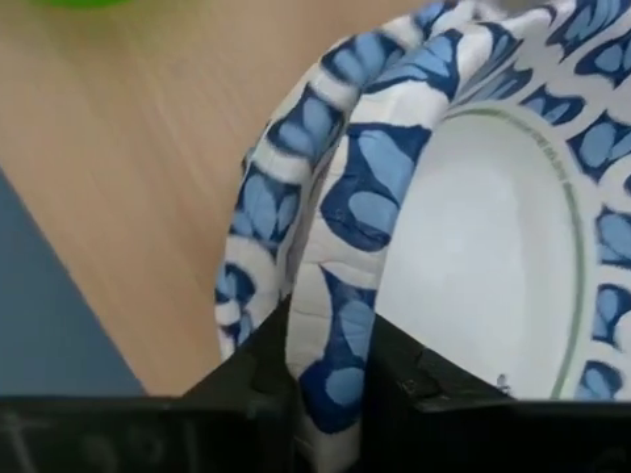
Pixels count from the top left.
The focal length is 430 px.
**What's the depth of the surface at [615, 308] in this frame?
(a) 0.172 m
(b) 0.081 m**
a

**What's the depth of the surface at [124, 42] in this frame?
(a) 0.083 m
(b) 0.041 m
(c) 0.020 m
(d) 0.170 m**
d

**What's the depth of the surface at [187, 188] in this frame?
(a) 0.178 m
(b) 0.117 m**
a

**What's the depth of the surface at [430, 298] in this frame?
(a) 0.466 m
(b) 0.267 m
(c) 0.813 m
(d) 0.153 m**
d

**What's the depth of the surface at [15, 279] in this frame?
(a) 0.092 m
(b) 0.197 m**
b

**What's the depth of the surface at [483, 275] in this frame?
(a) 0.165 m
(b) 0.285 m**
a

**Depth of the surface at [406, 273] from the viewer?
(a) 0.073 m
(b) 0.146 m**
b

